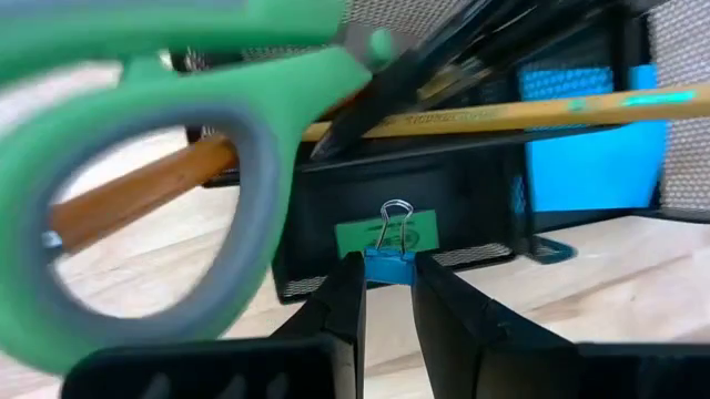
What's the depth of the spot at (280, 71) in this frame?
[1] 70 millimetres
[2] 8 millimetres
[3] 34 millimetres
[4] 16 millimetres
[1] 70 millimetres
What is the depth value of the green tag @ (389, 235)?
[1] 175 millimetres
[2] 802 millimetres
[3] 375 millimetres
[1] 175 millimetres
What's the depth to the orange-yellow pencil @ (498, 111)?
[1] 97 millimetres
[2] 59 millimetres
[1] 97 millimetres
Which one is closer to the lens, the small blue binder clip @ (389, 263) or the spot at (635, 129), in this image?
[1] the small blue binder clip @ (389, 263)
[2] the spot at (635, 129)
[1] the small blue binder clip @ (389, 263)
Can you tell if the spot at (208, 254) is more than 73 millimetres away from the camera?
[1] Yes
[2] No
[1] Yes
